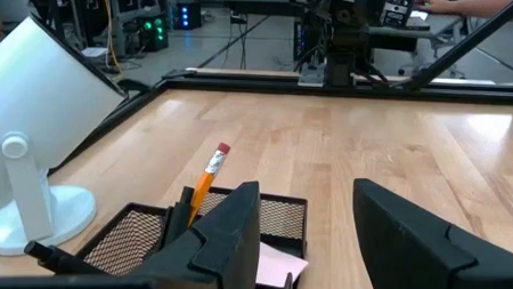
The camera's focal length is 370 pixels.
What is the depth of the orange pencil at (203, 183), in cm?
21.9
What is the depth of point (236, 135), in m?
0.58
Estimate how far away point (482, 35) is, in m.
0.67
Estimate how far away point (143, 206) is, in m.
0.39
